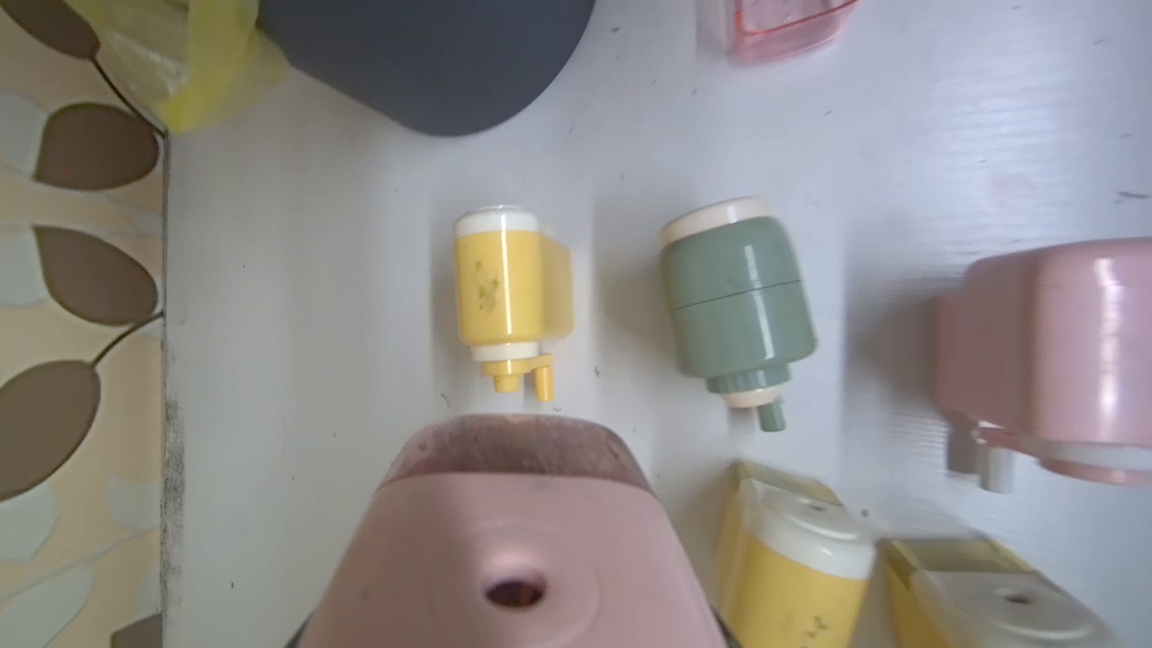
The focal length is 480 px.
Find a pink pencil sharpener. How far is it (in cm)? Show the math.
Position in the image: (1065, 329)
Edge pixels: (1062, 245), (1073, 476)
Apparent size = √((1073 - 1062)² + (476 - 245)²) = 231 px
True size ≈ 7.4 cm
Distance from the camera = focal length × true size / apparent size = 480 × 7.4 / 231 = 15.4 cm
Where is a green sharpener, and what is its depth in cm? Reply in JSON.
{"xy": [730, 267], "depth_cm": 18.7}
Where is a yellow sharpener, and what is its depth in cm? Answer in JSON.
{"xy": [512, 267], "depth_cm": 22.6}
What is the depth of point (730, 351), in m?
0.190
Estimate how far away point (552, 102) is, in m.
0.297
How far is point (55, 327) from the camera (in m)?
0.382
